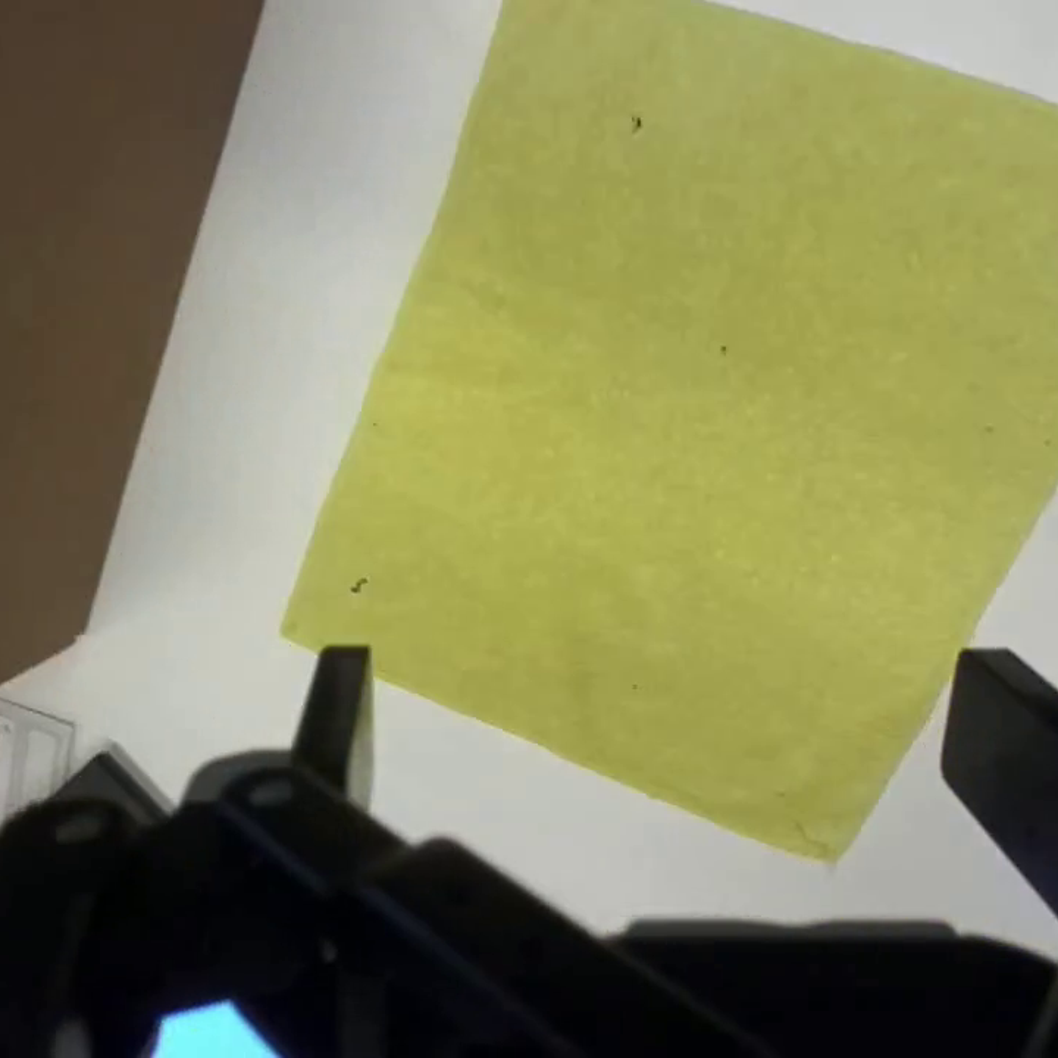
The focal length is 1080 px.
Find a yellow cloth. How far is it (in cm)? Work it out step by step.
Location: (719, 412)
Endpoints: (409, 285), (1041, 512)
Span in the image = √((1041 - 409)² + (512 - 285)²) = 672 px
True span ≈ 31.4 cm
Depth = focal length · true span / span in the image = 1080 · 31.4 / 672 = 50.5 cm
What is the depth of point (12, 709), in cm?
64.6
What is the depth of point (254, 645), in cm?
60.0
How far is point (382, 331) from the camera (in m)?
0.55
